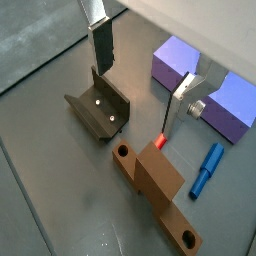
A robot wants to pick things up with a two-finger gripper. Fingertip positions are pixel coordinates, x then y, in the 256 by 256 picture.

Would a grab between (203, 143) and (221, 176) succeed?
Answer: Yes

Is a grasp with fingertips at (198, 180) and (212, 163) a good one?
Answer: No

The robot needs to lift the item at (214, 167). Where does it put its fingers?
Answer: [[195, 162], [216, 181]]

